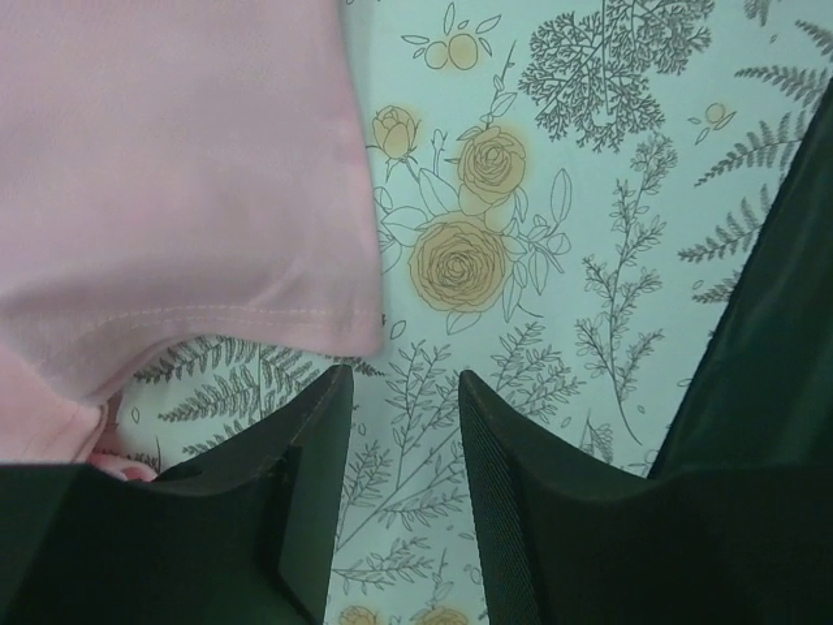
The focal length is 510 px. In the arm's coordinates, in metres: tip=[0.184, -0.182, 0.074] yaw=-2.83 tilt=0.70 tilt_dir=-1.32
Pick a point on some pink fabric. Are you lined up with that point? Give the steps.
Pink fabric: at (186, 194)
Going straight down, the gripper lands at: (395, 333)
Gap right in the picture ≈ -0.080 m
Gap up in the picture ≈ 0.055 m
Picture right, in the arm's axes = (cos(yaw), sin(yaw)) = (cos(-2.83), sin(-2.83)) = (-0.952, -0.307)
Picture up, in the arm's axes = (-sin(yaw), cos(yaw)) = (0.307, -0.952)
Move = gap right * picture right + gap up * picture up = -0.080 * (-0.952, -0.307) + 0.055 * (0.307, -0.952) = (0.093, -0.028) m
New position = tip + move = (0.184, -0.182) + (0.093, -0.028) = (0.277, -0.210) m
Distance to move = sqrt(0.093^2 + (-0.028)^2) = 0.097 m
Lined up (within 0.02 m)? 0.097 >= 0.02, so no
